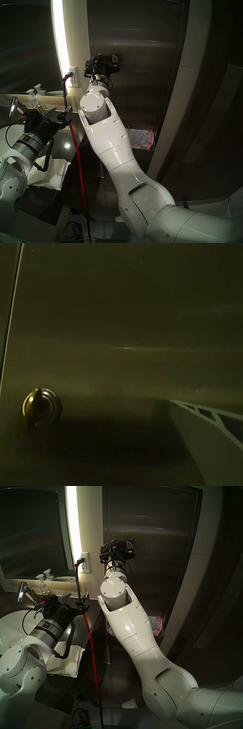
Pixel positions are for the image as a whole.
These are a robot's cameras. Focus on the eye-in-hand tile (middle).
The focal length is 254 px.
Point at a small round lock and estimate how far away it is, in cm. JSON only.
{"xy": [51, 405], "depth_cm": 14.0}
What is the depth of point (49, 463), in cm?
13.5
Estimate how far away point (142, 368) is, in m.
0.142
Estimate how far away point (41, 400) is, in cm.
14.0
